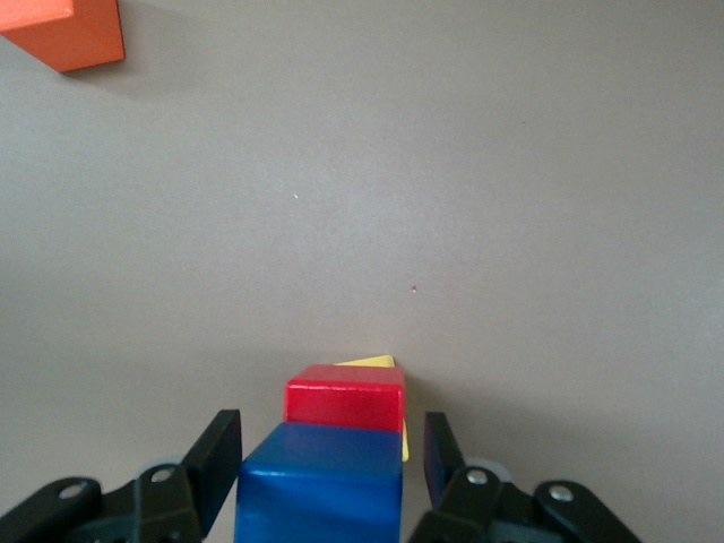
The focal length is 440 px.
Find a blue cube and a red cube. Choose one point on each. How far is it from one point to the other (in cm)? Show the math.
Blue cube: pixel (321, 481), depth ~ 12.9 cm
Red cube: pixel (345, 397), depth ~ 17.2 cm
Offset in the image plane ~ 1.4 cm
Depth offset = 17.2 - 12.9 = 4.3 cm
Straight-line distance = sqrt(offset in the image plane**2 + depth offset**2) = sqrt(1.4**2 + 4.3**2) = 4.5 cm
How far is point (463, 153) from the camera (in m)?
0.28
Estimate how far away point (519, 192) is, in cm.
27.3
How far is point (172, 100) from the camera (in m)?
0.29
